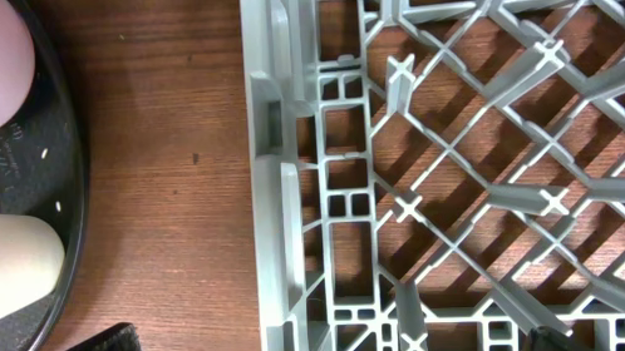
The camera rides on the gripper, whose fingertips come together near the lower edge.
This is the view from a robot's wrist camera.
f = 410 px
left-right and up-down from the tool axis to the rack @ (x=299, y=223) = left by 1.6 cm, down by 2.0 cm
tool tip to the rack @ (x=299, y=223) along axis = 9.8 cm
